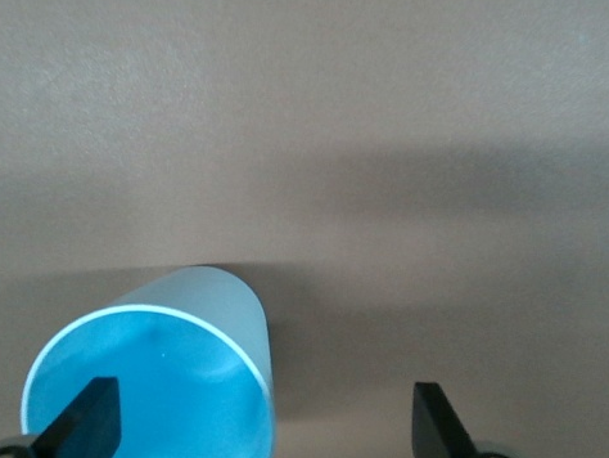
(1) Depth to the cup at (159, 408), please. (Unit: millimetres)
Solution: 205 millimetres
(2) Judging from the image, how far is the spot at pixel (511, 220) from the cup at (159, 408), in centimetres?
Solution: 17.2 centimetres
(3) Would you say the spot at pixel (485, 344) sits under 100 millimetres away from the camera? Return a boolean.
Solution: false
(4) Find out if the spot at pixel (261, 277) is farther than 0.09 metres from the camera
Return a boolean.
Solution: true
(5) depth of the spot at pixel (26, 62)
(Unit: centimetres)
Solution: 20.7 centimetres
